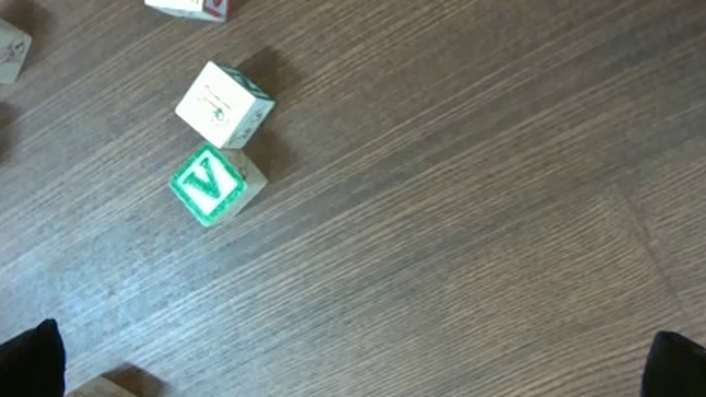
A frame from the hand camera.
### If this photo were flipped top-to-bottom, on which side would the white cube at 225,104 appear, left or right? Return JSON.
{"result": "left"}

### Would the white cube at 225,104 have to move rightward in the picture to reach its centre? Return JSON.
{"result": "yes"}

